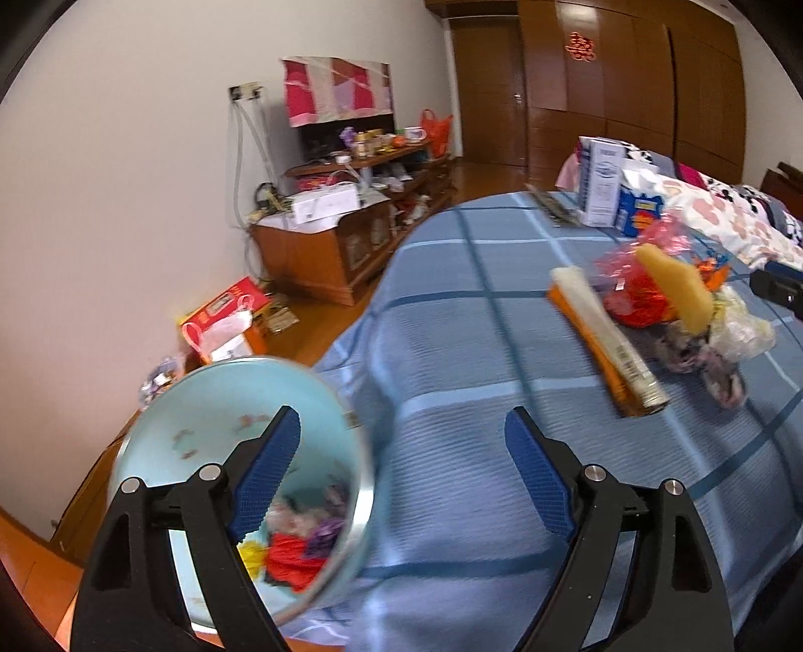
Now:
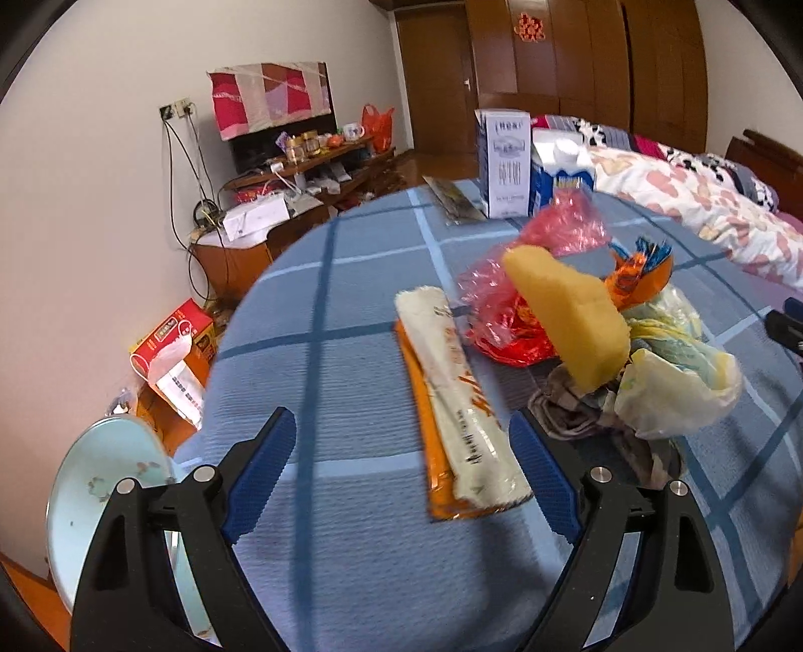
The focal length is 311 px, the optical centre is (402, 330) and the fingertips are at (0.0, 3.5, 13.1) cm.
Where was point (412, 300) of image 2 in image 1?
[568, 274]
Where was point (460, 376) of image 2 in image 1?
[614, 326]
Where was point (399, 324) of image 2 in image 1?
[554, 291]
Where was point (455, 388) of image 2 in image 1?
[614, 333]
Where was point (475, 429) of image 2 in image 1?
[632, 358]
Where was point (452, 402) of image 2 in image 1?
[611, 342]
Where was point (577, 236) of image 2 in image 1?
[675, 242]
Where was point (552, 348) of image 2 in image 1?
[665, 313]
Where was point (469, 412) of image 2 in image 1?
[627, 347]
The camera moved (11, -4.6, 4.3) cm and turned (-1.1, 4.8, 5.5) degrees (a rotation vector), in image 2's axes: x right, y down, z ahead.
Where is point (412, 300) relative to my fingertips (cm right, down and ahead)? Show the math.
In image 1: (568, 274)
Lens distortion: too large to triangulate
Depth by eye ≈ 20.6 cm
Right of the camera = (x − centre x) × depth / focal length = (412 − 402) × 20.6 / 311 = 0.7 cm
Down from the camera = (y − centre y) × depth / focal length = (300 − 330) × 20.6 / 311 = -2.0 cm
Offset = (right, down, depth) − fingertips = (0.7, -2.0, 20.6) − (0.0, 3.5, 13.1) = (0.7, -5.5, 7.5) cm
If I closed now, would that point be between the fingertips? no
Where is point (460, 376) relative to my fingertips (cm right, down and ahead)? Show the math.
In image 1: (614, 326)
Lens distortion: too large to triangulate
Depth by eye ≈ 16.4 cm
Right of the camera = (x − centre x) × depth / focal length = (460 − 402) × 16.4 / 311 = 3.1 cm
Down from the camera = (y − centre y) × depth / focal length = (376 − 330) × 16.4 / 311 = 2.4 cm
Offset = (right, down, depth) − fingertips = (3.1, 2.4, 16.4) − (0.0, 3.5, 13.1) = (3.1, -1.1, 3.3) cm
If I closed now, would that point be between the fingertips? no
